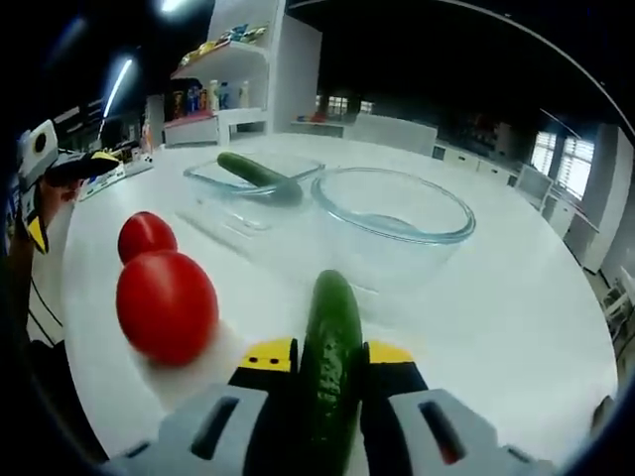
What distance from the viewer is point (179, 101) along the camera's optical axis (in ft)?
2.84

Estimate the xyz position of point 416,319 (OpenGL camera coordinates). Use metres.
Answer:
(0.070, -0.065, -0.149)

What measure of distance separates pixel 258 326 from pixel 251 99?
127.1 cm

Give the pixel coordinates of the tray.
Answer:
(249, 188)

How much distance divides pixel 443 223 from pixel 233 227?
0.25 m

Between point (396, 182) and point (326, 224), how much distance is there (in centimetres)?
10.8

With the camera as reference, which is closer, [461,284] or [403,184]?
[461,284]

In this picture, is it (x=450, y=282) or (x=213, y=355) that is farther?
(x=450, y=282)

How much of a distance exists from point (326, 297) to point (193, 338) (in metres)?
0.09

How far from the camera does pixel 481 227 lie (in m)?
0.30

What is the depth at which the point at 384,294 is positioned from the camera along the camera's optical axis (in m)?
0.17

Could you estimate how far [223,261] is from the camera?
0.620ft

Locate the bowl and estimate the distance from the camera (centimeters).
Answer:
(392, 213), 28.2 centimeters

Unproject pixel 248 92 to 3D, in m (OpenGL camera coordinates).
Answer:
(-0.452, 0.829, -0.906)

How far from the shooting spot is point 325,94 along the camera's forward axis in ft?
10.30

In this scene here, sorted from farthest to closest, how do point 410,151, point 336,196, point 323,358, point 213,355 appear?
point 410,151
point 336,196
point 213,355
point 323,358

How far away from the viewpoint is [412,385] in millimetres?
58

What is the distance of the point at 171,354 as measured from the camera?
0.247 feet

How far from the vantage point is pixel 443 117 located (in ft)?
8.63
